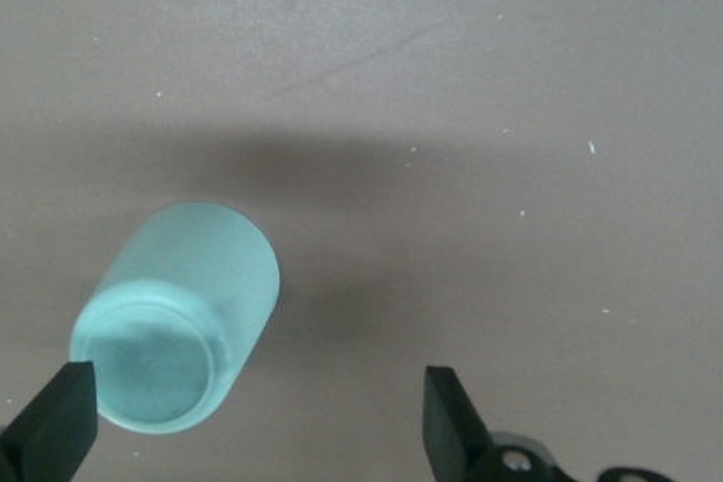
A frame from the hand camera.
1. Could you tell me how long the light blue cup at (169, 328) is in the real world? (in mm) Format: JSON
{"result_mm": 100}
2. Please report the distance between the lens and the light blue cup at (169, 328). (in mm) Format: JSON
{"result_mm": 182}
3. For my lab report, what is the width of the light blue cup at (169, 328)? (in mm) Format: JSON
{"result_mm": 57}
